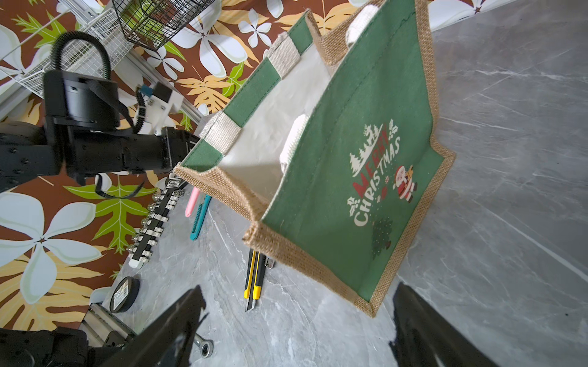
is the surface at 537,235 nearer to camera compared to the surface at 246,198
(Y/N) N
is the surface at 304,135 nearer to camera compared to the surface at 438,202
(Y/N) Y
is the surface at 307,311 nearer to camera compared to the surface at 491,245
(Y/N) N
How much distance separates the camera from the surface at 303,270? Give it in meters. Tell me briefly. The depth is 0.148 metres.
